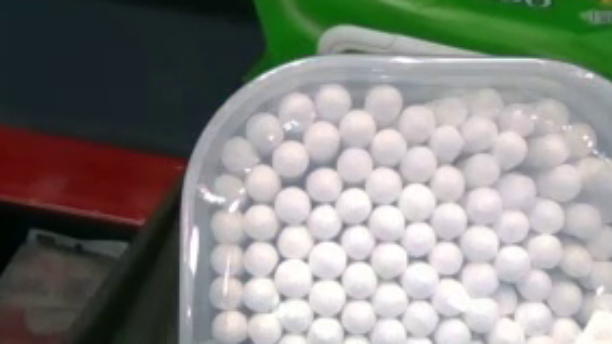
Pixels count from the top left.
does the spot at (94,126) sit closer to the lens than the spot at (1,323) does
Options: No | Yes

Yes

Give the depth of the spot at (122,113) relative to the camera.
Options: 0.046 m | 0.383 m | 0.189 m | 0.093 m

0.383 m

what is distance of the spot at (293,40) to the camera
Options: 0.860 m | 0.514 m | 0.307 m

0.307 m

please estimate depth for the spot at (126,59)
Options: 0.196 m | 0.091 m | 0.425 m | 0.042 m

0.425 m

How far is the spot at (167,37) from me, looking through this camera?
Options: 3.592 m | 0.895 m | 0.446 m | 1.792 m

0.446 m

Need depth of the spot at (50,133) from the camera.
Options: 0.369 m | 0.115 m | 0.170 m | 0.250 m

0.369 m

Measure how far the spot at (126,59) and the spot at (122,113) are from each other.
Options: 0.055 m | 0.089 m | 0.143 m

0.055 m

